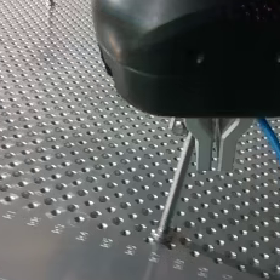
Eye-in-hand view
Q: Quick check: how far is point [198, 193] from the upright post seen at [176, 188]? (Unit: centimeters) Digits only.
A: 8.8
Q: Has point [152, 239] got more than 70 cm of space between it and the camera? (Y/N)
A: N
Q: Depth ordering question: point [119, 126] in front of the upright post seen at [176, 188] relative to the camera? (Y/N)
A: N
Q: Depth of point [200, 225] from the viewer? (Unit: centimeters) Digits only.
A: 32.5
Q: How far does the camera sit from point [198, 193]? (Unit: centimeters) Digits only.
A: 36.0
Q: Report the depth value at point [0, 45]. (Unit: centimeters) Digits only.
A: 55.7
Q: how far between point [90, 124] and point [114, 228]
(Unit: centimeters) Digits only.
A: 15.5
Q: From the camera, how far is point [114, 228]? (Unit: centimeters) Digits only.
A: 31.0
